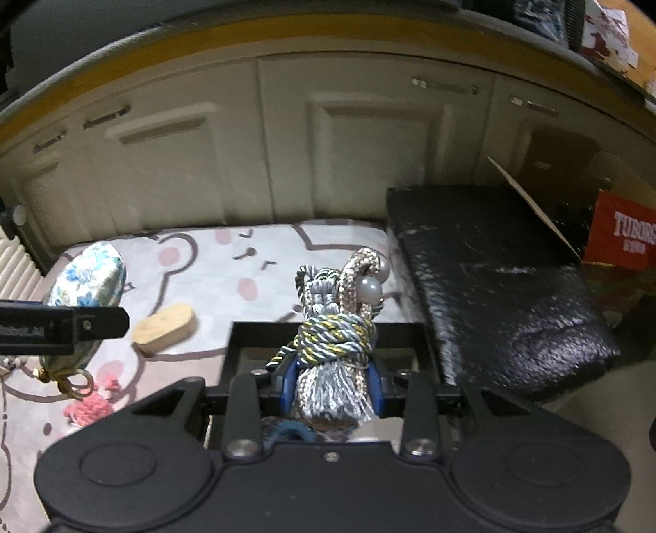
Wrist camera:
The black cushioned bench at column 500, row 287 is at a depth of 0.311 m.
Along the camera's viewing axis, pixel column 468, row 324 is 0.289 m out.
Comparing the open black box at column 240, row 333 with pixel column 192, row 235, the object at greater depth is pixel column 192, row 235.
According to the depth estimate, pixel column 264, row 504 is 0.041 m from the camera.
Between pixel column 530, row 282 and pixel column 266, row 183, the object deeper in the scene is pixel column 266, row 183.
